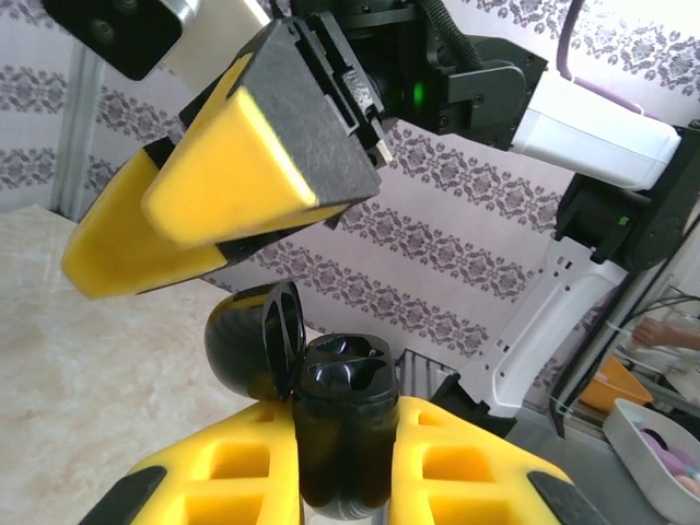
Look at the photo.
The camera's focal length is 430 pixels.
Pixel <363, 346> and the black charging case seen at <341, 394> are 2 centimetres apart.
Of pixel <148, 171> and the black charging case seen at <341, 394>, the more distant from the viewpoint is pixel <148, 171>.
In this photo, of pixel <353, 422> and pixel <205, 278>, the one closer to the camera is pixel <353, 422>.
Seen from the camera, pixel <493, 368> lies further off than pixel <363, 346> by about 35 centimetres.
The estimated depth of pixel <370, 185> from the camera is 14 centimetres.
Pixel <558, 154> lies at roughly 31 centimetres from the camera.
